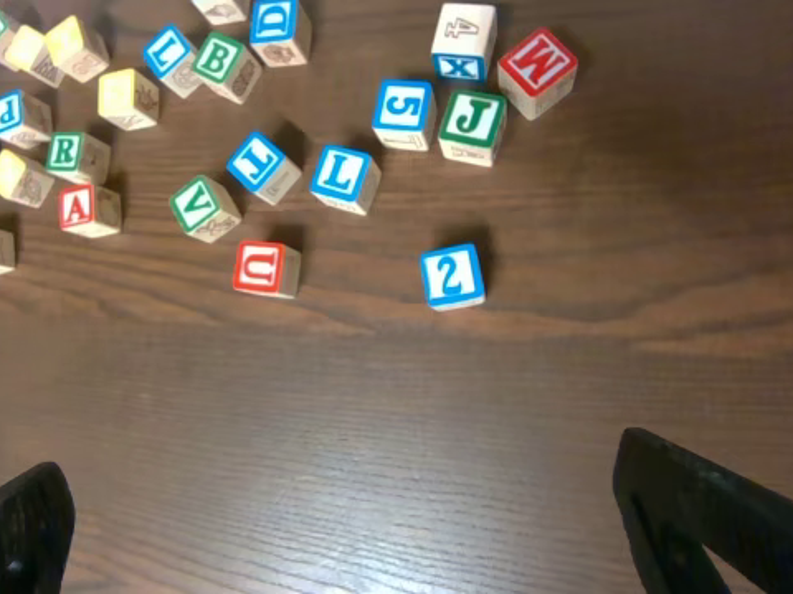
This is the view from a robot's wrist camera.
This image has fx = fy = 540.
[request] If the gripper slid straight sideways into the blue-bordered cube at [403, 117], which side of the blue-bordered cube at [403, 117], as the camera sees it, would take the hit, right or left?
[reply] left
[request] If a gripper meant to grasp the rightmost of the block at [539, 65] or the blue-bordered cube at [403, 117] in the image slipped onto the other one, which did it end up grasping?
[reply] the blue-bordered cube
